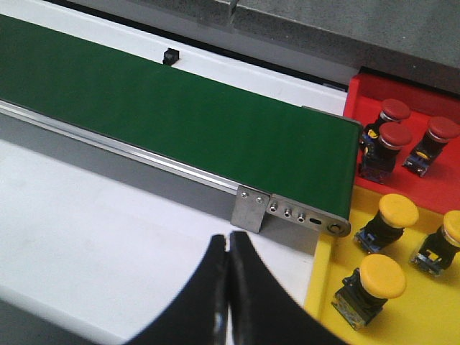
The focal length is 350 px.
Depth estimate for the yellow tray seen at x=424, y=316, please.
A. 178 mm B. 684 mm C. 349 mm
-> C
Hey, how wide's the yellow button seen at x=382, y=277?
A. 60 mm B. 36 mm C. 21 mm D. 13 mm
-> B
